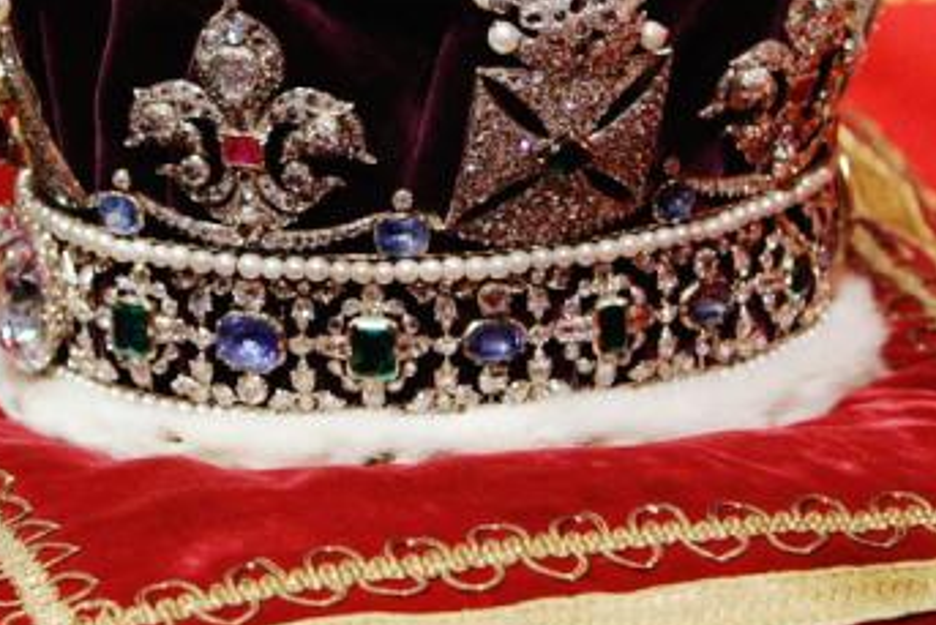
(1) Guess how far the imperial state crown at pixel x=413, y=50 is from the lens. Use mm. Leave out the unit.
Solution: 1205
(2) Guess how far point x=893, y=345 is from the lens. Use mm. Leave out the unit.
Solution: 1320
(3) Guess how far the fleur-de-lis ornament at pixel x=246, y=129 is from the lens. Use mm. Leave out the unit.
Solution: 1205
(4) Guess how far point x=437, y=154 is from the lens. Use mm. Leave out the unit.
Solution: 1208
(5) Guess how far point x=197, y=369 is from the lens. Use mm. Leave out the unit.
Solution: 1238
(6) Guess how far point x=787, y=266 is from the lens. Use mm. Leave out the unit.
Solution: 1277
